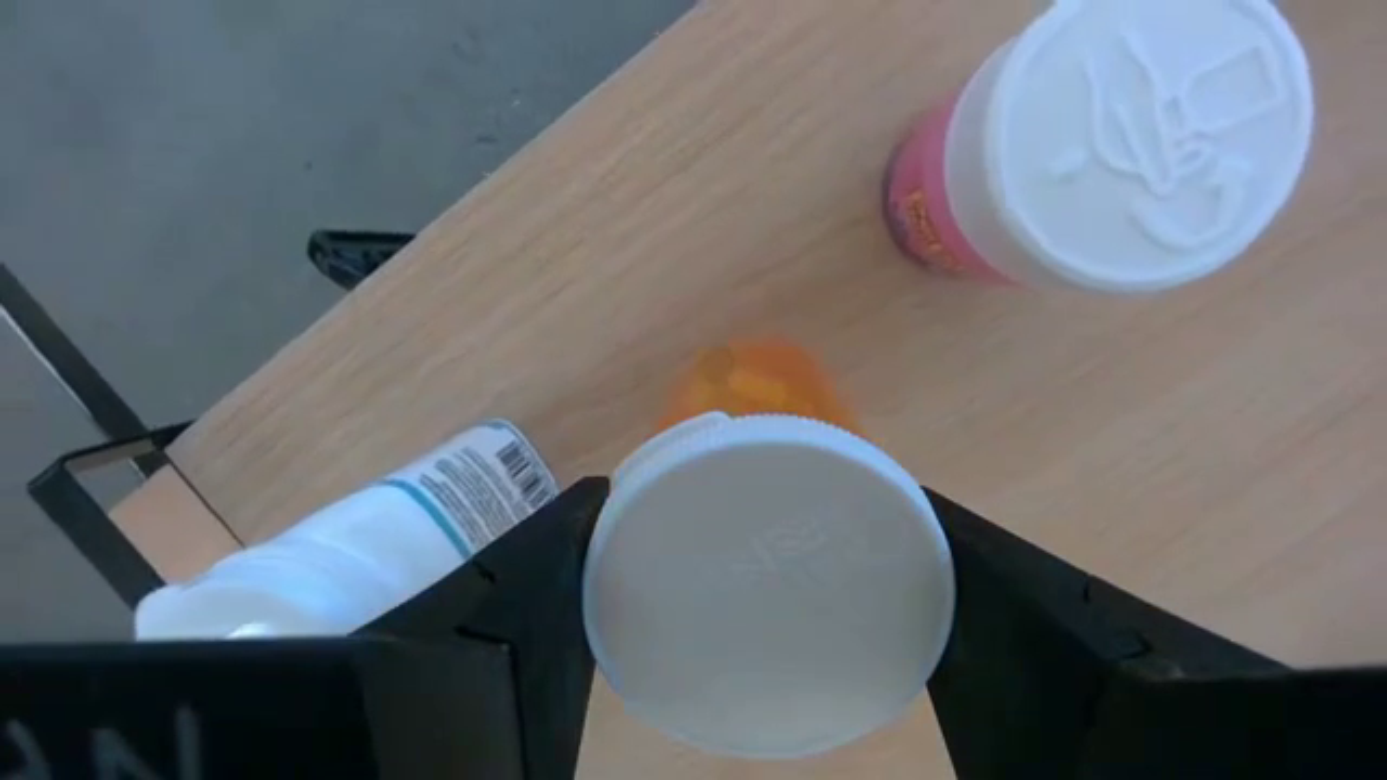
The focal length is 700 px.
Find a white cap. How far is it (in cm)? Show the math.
Pixel: (768, 577)
Edges: (586, 576), (952, 597)
Size in pixels = √((952 − 586)² + (597 − 576)²) = 367 px
Physical size ≈ 4.2 cm
Depth = focal length × physical size ÷ size in pixels = 700 × 4.2 ÷ 367 = 8.0 cm
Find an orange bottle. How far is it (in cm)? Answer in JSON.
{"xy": [753, 378], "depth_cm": 13.3}
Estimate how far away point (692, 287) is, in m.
0.163
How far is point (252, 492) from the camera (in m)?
0.181
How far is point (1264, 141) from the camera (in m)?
0.082
